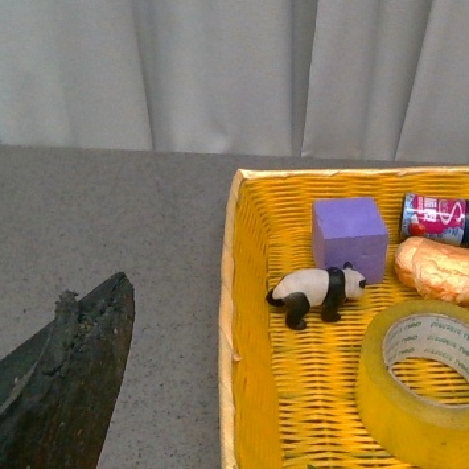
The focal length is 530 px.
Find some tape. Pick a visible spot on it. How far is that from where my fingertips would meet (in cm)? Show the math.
Where the fingertips would meet: pixel (352, 290), depth ≈ 10.2 cm
Tape: pixel (430, 433), depth ≈ 33.3 cm
Forward = object depth - fingertip depth = 33.3 - 10.2 = 23.1 cm
Right of the fingertips ≈ 7.3 cm
Down from the fingertips ≈ 13.3 cm
Straight-line distance = sqrt(forward^2 + right^2 + down^2) = sqrt(23.1^2 + 7.3^2 + 13.3^2) = 27.6 cm
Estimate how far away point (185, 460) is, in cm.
35.7
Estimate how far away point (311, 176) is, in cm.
55.9
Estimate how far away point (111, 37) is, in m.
0.62
